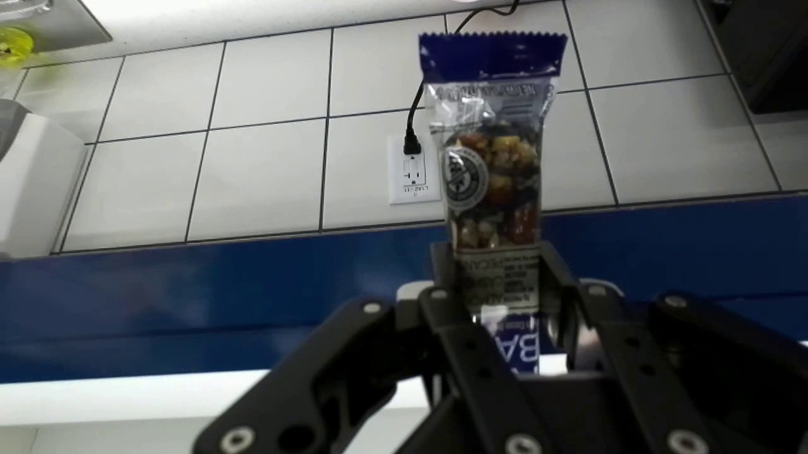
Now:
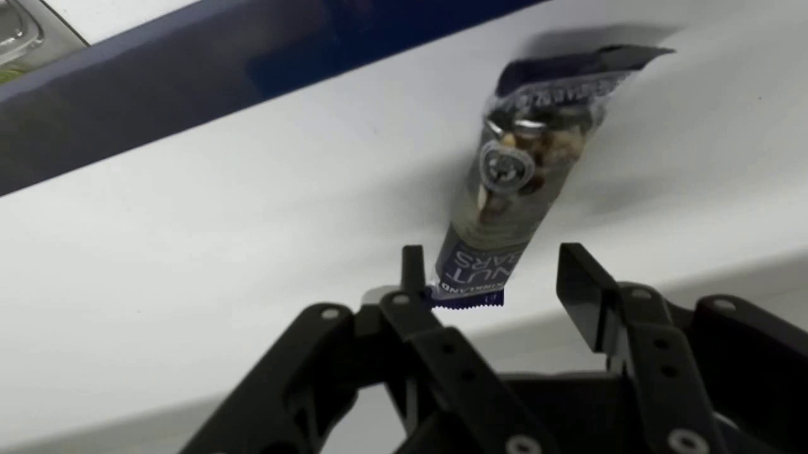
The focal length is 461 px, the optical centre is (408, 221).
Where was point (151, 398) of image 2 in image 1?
[151, 417]
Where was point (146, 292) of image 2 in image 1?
[189, 396]
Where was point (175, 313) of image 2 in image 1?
[202, 400]
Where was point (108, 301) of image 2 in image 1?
[160, 397]
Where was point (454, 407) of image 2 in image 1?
on the gripper
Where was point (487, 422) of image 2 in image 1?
on the gripper
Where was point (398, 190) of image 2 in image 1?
hidden
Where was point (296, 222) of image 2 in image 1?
hidden
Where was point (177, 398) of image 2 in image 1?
[171, 417]
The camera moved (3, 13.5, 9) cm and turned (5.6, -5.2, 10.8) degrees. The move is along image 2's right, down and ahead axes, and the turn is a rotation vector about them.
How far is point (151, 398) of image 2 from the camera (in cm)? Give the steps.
Match in image 1: (151, 417)
Lens distortion: small
Corrected for the turn = (151, 417) rotated by (-5.6, 5.2, -10.8) degrees = (237, 505)
Shift in y = 505 - 398 = 107 px
Pixels from centre = 505 - 221 = 284 px
Depth = (focal length * move down - pixels from centre * move ahead) / shift = (461 * 13.5 - 284 * 9) / 107 = (6223.5 - 2556) / 107 = 3667.5 / 107 = 34.3 cm
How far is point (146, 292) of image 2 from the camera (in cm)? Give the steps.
Match in image 1: (189, 396)
Lens distortion: small
Corrected for the turn = (189, 396) rotated by (-5.6, 5.2, -10.8) degrees = (270, 477)
Shift in y = 477 - 292 = 185 px
Pixels from centre = 477 - 221 = 256 px
Depth = (focal length * move down - pixels from centre * move ahead) / shift = (461 * 13.5 - 256 * 9) / 185 = (6223.5 - 2304) / 185 = 3919.5 / 185 = 21.2 cm
